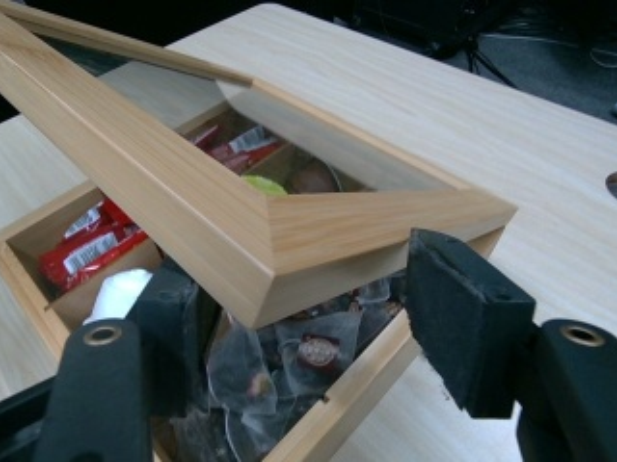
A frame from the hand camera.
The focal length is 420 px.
distance camera to pixel (390, 384) (cm): 25
lens-to-pixel (384, 72) distance (cm): 51
pixel (513, 312) ↔ pixel (10, 312) distance (cm): 35
